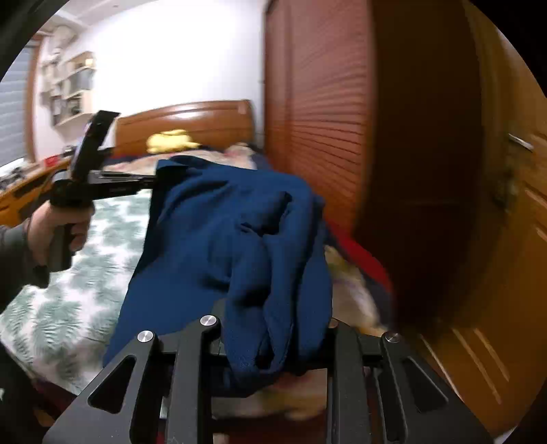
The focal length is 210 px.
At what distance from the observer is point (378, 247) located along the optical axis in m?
0.488

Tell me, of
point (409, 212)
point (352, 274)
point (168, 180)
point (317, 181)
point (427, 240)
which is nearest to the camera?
point (168, 180)

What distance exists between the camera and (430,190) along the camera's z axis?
1.425ft

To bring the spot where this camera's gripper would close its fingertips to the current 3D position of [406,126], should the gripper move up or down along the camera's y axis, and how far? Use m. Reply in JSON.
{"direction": "up", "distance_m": 0.255}

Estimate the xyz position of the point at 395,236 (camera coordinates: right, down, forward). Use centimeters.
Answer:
(33.4, 2.6, 48.1)

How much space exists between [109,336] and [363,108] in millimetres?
670

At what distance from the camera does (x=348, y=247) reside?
44.0 cm

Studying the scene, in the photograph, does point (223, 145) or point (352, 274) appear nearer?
point (352, 274)

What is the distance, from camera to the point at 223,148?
1870 mm

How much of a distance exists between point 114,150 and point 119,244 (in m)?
1.838

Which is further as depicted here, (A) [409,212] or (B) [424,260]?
(B) [424,260]

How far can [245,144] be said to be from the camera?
1.734 meters

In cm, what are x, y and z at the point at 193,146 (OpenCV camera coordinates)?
(-65.3, -70.4, 168.6)

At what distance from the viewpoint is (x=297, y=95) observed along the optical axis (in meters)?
0.794

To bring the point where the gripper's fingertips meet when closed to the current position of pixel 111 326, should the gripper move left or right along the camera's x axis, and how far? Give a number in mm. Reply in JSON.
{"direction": "left", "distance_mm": 269}

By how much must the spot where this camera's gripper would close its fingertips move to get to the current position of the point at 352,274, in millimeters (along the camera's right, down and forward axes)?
(156, 52, 231)

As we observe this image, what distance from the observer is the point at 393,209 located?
443 millimetres

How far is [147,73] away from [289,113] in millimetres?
1761

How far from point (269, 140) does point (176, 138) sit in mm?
854

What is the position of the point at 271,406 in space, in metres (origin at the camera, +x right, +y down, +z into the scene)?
(0.005, 0.207, 0.175)

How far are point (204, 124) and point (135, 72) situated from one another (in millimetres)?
1076

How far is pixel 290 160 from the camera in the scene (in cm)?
103.0

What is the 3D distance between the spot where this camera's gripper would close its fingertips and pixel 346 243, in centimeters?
36.9

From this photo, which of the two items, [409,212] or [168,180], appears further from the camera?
[409,212]

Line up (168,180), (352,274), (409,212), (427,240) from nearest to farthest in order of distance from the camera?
(168,180) < (352,274) < (409,212) < (427,240)

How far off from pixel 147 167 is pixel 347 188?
1.549m

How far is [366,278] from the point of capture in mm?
365
